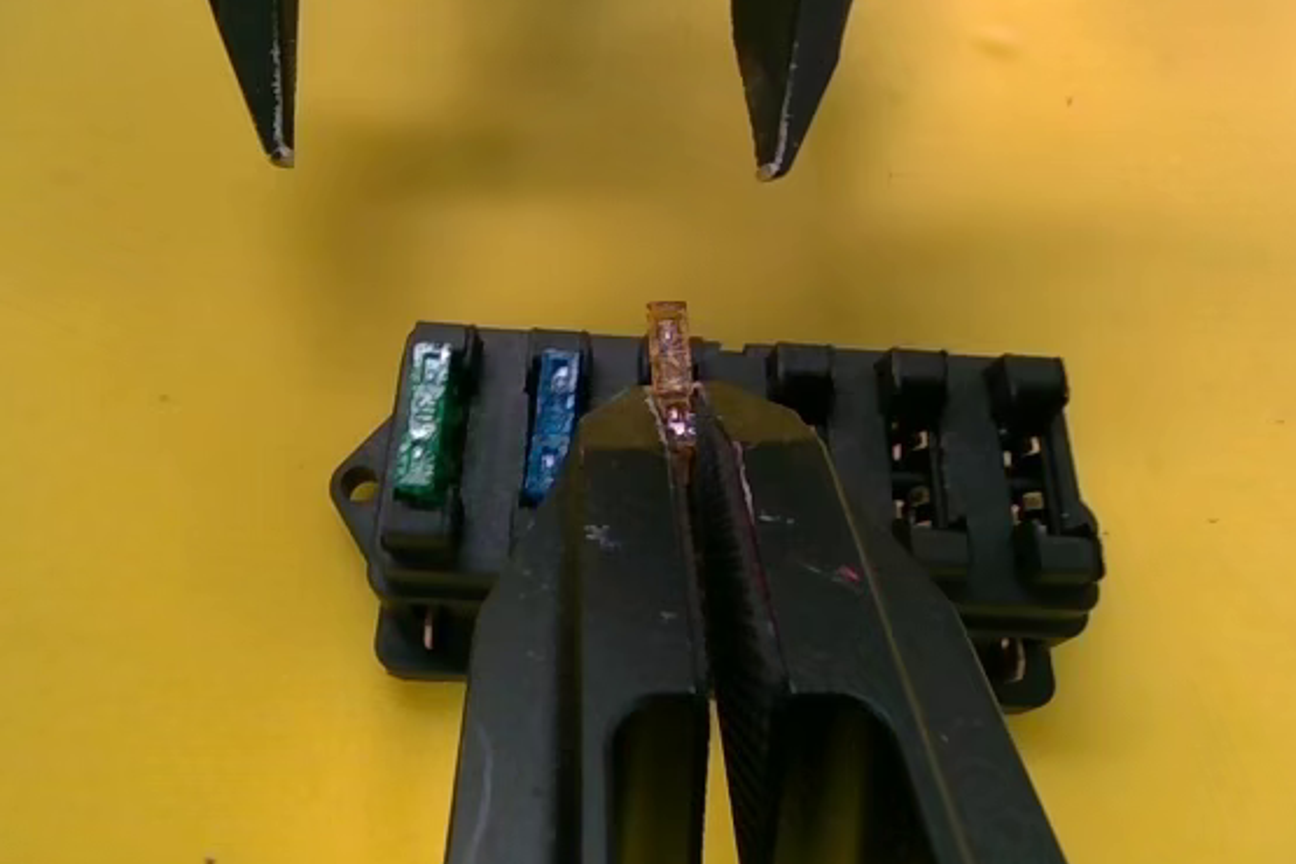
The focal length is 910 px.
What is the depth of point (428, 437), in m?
0.116
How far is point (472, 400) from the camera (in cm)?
12.6
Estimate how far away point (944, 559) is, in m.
0.116
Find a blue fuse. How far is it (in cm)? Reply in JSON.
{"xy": [554, 421], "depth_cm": 12.1}
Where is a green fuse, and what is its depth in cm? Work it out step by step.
Position in the image: (423, 465)
Opposite edges: (419, 504), (439, 344)
Span in the image = √((439 - 419)² + (504 - 344)²) = 161 px
Actual span ≈ 2.2 cm
Depth = focal length · actual span / span in the image = 910 · 2.2 / 161 = 12.4 cm
